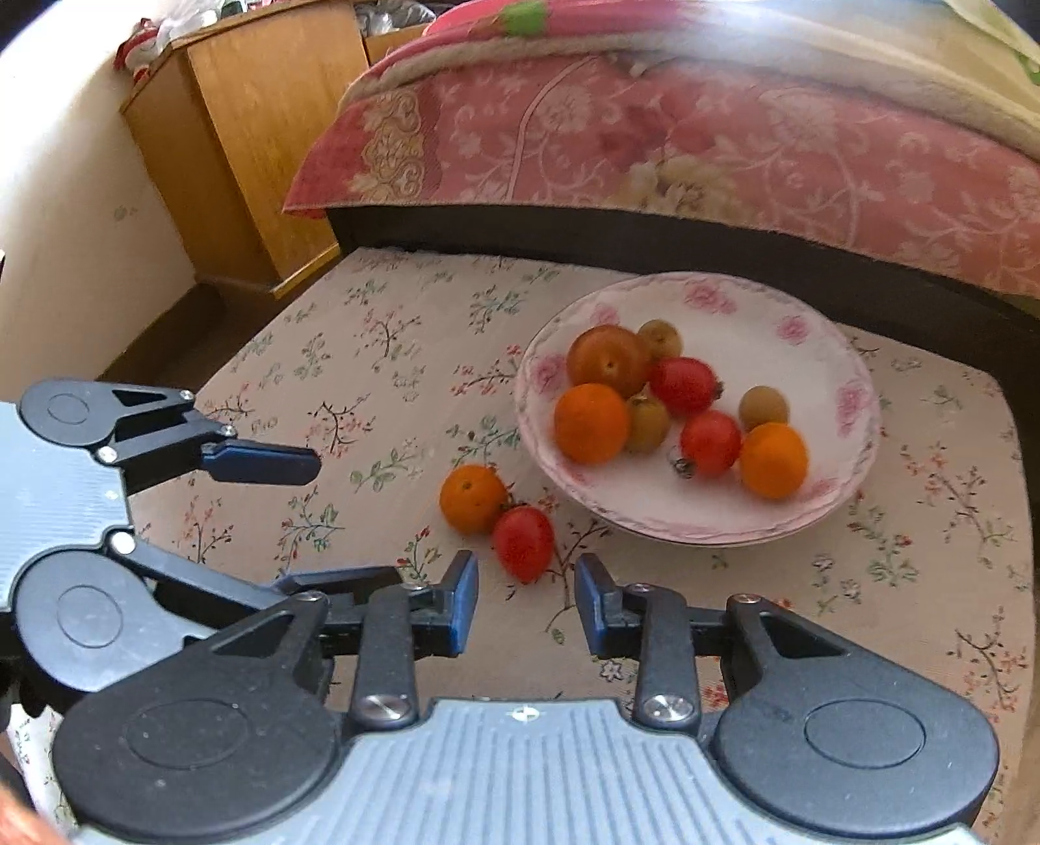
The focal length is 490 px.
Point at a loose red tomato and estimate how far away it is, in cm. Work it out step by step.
Location: (524, 543)
Endpoints: (509, 509), (541, 575)
Apparent size = √((541 - 509)² + (575 - 509)²) = 73 px
True size ≈ 3.1 cm
Distance from the camera = focal length × true size / apparent size = 490 × 3.1 / 73 = 20.8 cm
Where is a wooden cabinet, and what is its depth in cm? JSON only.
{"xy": [260, 130], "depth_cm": 58.2}
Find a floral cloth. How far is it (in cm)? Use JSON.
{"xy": [390, 338], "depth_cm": 33.6}
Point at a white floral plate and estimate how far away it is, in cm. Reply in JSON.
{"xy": [839, 338], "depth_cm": 21.4}
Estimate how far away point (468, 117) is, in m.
0.317
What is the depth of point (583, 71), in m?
0.259
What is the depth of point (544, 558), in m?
0.196
